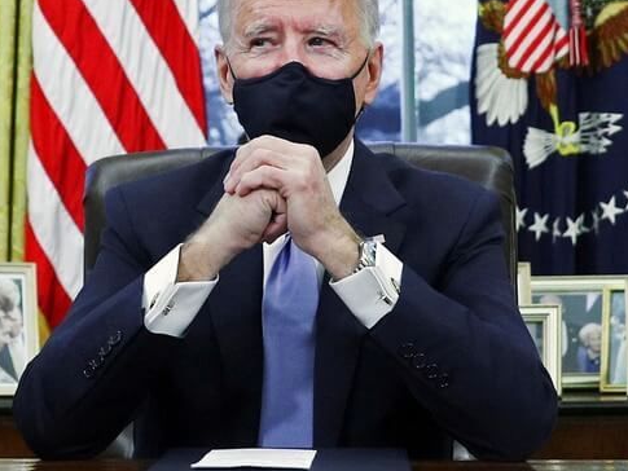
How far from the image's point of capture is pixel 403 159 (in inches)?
89.2

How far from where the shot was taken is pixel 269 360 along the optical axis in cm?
179

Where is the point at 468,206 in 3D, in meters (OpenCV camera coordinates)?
(0.23, -0.04, 1.95)

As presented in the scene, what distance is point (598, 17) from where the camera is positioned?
10.8 feet

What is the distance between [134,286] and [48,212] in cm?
171

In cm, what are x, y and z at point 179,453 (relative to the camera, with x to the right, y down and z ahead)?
(-15, 25, 148)

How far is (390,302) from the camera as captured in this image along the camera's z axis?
1618mm

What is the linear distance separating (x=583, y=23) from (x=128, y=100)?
1191 mm

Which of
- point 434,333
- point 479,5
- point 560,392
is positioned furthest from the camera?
point 479,5

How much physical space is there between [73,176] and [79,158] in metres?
0.05

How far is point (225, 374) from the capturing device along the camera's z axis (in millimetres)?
1776

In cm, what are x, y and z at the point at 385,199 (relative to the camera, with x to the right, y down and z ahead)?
(11, -5, 192)

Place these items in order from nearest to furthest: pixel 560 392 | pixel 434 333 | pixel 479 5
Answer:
pixel 434 333, pixel 560 392, pixel 479 5

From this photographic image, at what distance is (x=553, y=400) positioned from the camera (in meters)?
1.74

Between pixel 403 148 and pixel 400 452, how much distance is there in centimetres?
92

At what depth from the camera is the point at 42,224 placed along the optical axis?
132 inches

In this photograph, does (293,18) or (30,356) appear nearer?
(293,18)

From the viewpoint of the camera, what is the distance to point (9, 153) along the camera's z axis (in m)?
3.43

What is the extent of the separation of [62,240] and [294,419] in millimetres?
1738

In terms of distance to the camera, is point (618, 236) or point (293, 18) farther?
point (618, 236)

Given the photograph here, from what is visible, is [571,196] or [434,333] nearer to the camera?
[434,333]

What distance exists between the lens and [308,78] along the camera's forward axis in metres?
1.81
